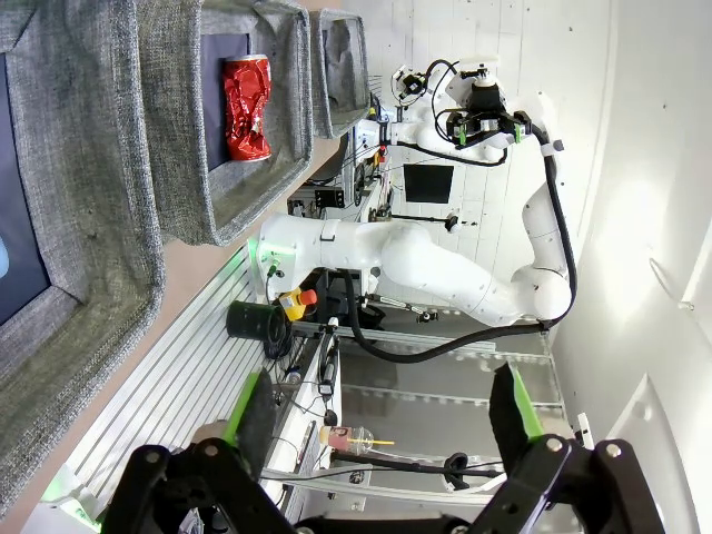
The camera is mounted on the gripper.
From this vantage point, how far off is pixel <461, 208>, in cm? 349.1 cm
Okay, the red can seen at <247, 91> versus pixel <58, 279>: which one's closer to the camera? pixel <58, 279>
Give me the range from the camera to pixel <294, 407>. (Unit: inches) 38.9 in
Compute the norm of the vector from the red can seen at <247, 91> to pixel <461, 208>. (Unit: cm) 326.3 cm
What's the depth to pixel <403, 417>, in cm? 299.6 cm
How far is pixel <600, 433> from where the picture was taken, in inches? 96.4 in
